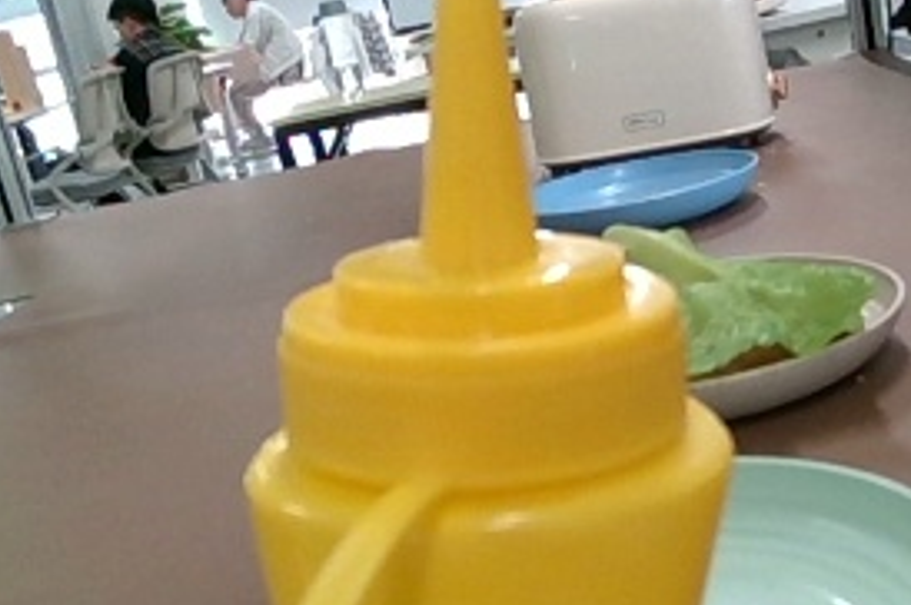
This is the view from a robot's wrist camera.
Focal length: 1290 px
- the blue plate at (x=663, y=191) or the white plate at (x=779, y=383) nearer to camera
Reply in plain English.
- The white plate is closer.
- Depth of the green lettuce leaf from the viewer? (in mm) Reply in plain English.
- I'd estimate 547 mm.
